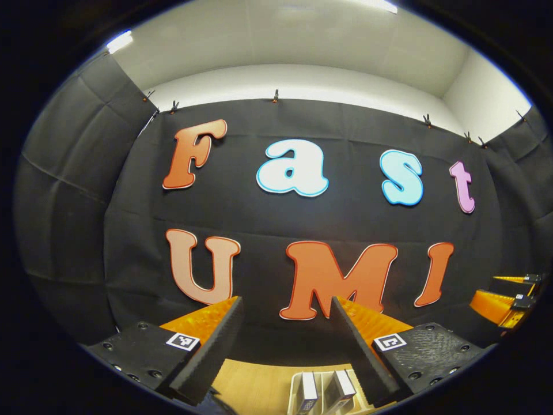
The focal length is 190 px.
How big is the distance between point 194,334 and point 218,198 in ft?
1.78

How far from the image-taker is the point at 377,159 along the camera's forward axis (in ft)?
1.78

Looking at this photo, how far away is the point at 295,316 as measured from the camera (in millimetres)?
481

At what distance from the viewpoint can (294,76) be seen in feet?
2.17

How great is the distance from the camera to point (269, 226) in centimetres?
54.3

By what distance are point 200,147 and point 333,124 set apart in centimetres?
50.3

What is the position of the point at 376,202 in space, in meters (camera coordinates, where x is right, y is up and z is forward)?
(0.312, 0.021, 0.516)

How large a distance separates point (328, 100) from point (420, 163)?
0.47 metres

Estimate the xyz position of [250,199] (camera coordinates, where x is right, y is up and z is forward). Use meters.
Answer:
(-0.080, 0.028, 0.571)

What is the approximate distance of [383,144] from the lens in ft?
1.81

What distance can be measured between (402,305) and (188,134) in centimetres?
109.3

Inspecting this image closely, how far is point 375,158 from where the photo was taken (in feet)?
1.79

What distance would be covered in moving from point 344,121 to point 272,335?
0.91 m

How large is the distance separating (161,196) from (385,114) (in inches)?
38.67

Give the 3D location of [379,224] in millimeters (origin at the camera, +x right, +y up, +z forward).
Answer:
(312, -58, 496)

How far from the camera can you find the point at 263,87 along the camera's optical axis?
0.66 meters

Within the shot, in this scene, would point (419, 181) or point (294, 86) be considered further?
point (294, 86)

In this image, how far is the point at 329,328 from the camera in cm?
46.3

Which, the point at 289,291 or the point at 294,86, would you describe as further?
the point at 294,86

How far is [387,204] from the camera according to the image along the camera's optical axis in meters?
0.50
